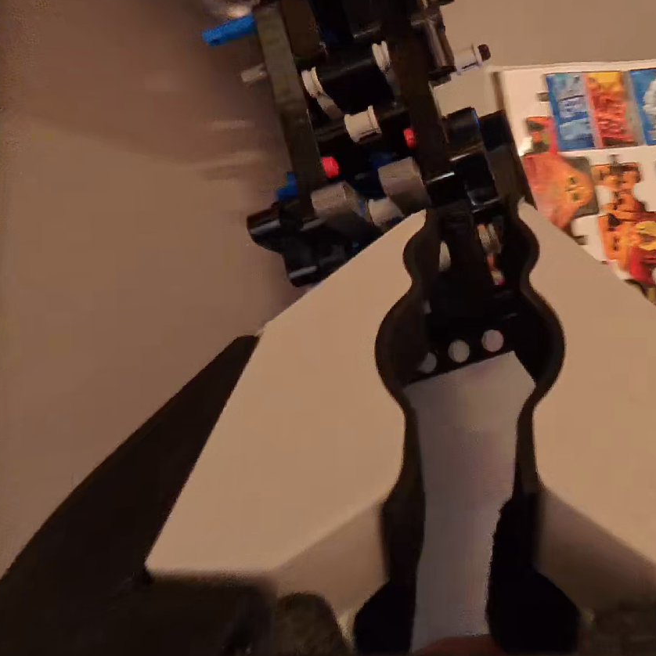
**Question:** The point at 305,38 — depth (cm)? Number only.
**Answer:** 16

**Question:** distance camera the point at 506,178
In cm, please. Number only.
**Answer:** 16

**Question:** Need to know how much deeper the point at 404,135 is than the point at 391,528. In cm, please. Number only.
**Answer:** 8

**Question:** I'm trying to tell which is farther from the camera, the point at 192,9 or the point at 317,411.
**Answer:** point at 192,9

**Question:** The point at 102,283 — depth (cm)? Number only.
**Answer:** 21

